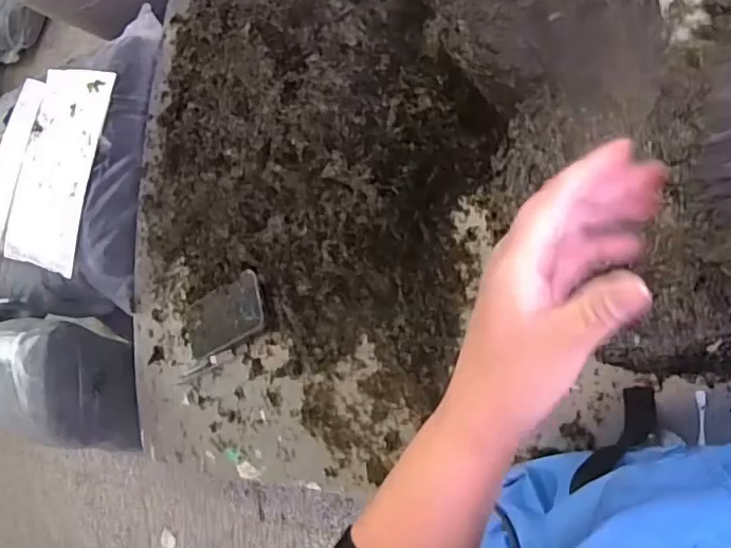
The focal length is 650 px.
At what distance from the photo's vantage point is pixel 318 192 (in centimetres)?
74.9

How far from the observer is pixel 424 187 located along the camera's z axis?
702 mm

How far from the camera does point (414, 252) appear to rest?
2.359 ft

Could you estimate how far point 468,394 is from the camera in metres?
0.284

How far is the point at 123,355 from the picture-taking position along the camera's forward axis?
1024mm

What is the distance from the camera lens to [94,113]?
92.3 centimetres
